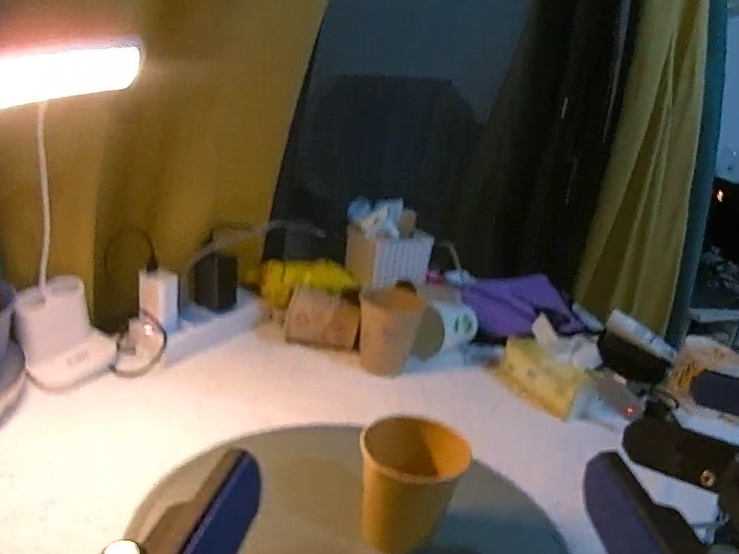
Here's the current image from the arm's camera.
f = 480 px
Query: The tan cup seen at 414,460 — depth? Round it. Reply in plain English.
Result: The photo places the tan cup seen at 414,460 at a depth of 33 cm.
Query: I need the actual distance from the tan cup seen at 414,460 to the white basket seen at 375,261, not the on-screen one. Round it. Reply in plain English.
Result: The actual distance between the tan cup seen at 414,460 and the white basket seen at 375,261 is close to 37 cm.
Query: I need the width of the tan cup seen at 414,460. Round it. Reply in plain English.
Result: In reality, the tan cup seen at 414,460 is 6 cm wide.
